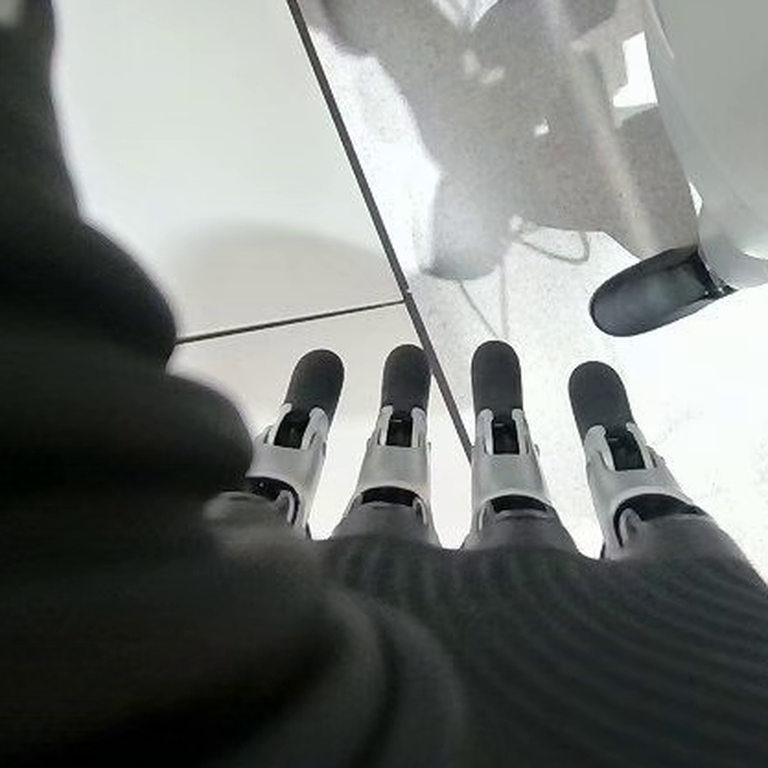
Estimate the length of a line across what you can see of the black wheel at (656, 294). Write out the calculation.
Real size ≈ 6.3 cm
Edge pixels: (643, 263), (669, 324)
Size in pixels = √((669 - 643)² + (324 - 263)²) = 66 px
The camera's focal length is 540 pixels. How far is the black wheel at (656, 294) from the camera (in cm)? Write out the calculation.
Distance = focal length × real size / size in pixels = 540 × 6.3 / 66 = 51.5 cm
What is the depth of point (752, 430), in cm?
54.0
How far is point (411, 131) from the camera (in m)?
0.586
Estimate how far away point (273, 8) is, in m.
0.488
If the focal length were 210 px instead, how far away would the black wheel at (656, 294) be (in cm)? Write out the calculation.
Distance = focal length × real size / size in pixels = 210 × 6.3 / 66 = 20.0 cm
